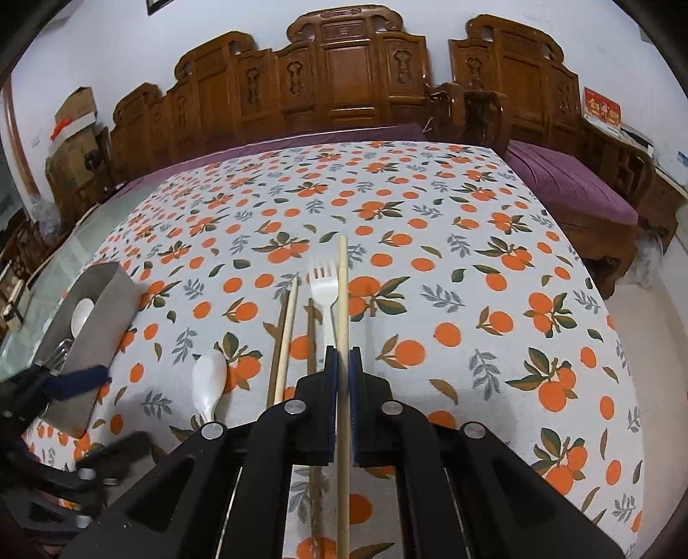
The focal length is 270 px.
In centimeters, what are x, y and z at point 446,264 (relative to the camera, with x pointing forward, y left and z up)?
(23.6, -9.8, 2.4)

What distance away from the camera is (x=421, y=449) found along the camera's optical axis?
0.060 m

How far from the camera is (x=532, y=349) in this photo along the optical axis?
0.537 ft

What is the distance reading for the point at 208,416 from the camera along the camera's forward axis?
6.15 inches

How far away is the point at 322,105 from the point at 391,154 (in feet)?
2.612

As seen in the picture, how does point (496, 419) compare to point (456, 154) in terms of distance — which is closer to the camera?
point (496, 419)

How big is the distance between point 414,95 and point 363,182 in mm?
890

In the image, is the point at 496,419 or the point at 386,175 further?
the point at 386,175

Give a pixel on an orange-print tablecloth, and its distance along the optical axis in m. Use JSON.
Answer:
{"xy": [452, 267], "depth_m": 0.232}

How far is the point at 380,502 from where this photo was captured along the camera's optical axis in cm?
11.5

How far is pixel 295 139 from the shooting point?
39.11 inches

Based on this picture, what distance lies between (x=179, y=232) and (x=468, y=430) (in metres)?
0.427

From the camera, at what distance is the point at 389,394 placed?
0.090m

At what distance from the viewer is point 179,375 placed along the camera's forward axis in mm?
186

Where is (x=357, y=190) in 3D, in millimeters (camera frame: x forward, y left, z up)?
(353, -22, 140)

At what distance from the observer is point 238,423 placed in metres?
0.157

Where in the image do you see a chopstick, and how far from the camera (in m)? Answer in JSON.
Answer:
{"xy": [343, 301], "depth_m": 0.155}

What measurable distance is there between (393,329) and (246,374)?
117 millimetres

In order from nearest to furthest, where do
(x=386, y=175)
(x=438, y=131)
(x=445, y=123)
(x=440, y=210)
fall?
(x=440, y=210) → (x=386, y=175) → (x=445, y=123) → (x=438, y=131)
